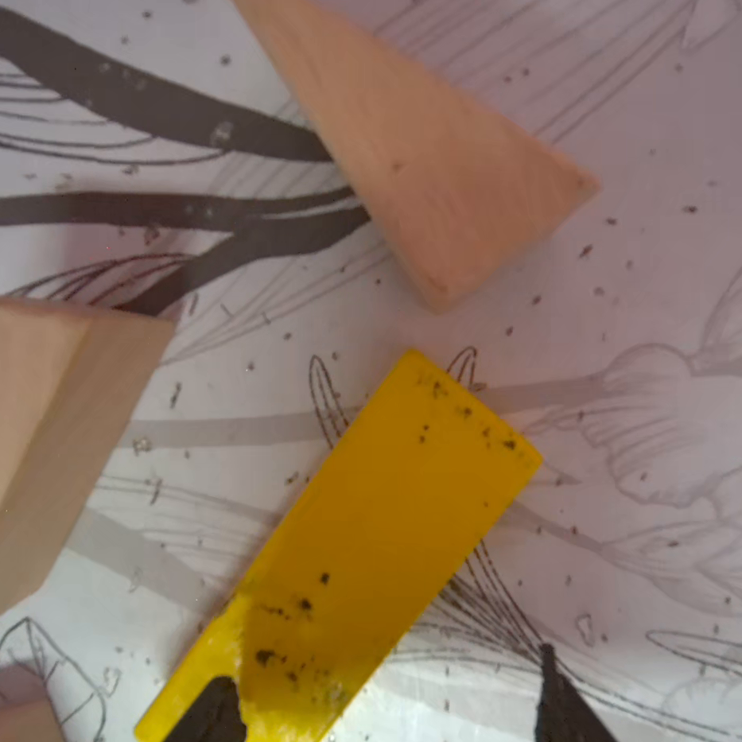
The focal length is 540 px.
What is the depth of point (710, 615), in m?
0.108
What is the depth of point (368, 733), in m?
0.117
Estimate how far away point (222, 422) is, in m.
0.112
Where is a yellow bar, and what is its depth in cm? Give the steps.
Location: (417, 483)
Opposite edges: (269, 540), (397, 641)
Size in pixels = sqrt((397 - 269)**2 + (641 - 540)**2) = 163 px
True size ~ 2.9 cm
Depth = focal length * true size / size in pixels = 540 * 2.9 / 163 = 9.6 cm
